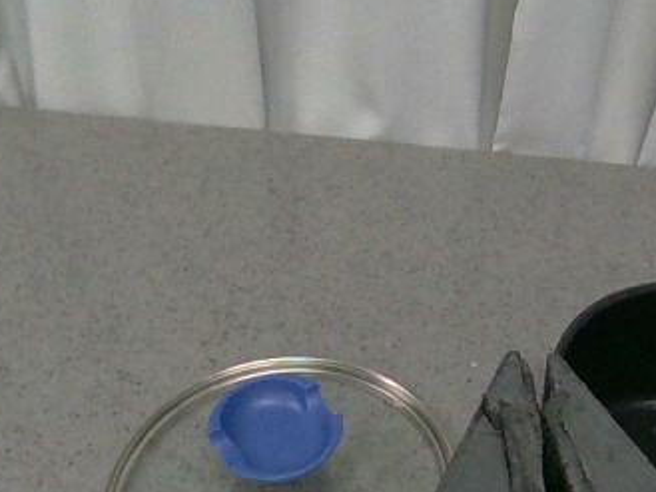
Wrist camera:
Q: what is distance of point <557, 212> to the camera
A: 13.4 in B: 7.7 in C: 4.4 in D: 23.4 in
A: D
Q: what is distance of point <106, 311> to the camera
A: 61.9 in B: 108.3 in C: 20.3 in D: 35.4 in
A: C
Q: what is distance of point <585, 463> to the camera
A: 6.4 in B: 3.0 in
A: B
Q: what is distance of point <579, 12> to the camera
A: 34.8 in B: 53.7 in C: 14.6 in D: 22.5 in
A: D
Q: what is distance of point <94, 132> to the camera
A: 27.4 in B: 15.0 in
A: A
Q: what is distance of point <138, 2> to the camera
A: 8.9 in B: 5.2 in C: 25.5 in D: 15.0 in
A: C
Q: Not the pixel distance, the real one: how far is point <94, 132> from point <557, 212>?
A: 15.2 in B: 74.6 in C: 43.9 in D: 25.9 in
A: A
Q: How much distance separates the camera from point <379, 415>?
A: 34.4 in B: 17.2 in
A: B
